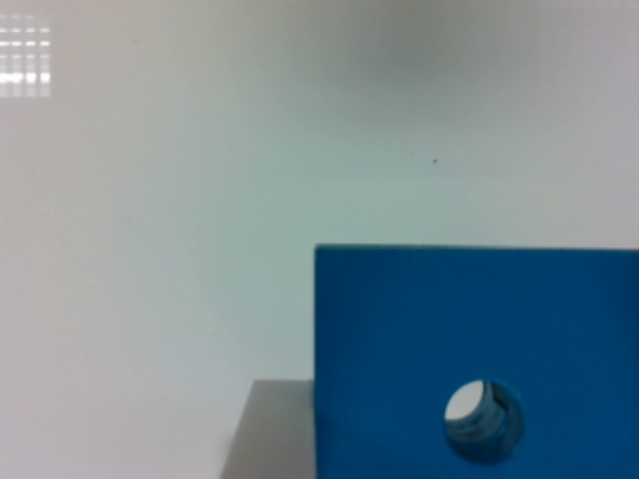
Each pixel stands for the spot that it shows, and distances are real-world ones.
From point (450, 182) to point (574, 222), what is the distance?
59 millimetres

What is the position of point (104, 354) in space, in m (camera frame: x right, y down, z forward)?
(-0.099, 0.053, 0.282)

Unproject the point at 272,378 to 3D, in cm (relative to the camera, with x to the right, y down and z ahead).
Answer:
(-2.2, 6.5, 28.3)

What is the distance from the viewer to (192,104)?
27.6cm

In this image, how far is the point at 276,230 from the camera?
27.9 cm

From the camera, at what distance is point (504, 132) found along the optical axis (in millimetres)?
277

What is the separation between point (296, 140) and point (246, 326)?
88 mm

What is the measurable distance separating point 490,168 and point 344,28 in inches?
3.57

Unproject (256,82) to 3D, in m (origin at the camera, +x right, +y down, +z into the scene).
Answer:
(-0.029, -0.070, 0.276)

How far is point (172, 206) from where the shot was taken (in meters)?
0.278

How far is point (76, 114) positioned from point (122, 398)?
130mm

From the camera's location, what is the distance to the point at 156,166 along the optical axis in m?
0.277

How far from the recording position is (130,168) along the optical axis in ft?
0.910

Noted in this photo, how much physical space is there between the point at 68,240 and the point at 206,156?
0.239 ft

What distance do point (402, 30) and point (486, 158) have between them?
6.8 centimetres

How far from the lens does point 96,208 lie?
0.278m

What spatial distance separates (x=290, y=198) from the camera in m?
0.278

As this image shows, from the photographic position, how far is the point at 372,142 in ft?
0.910
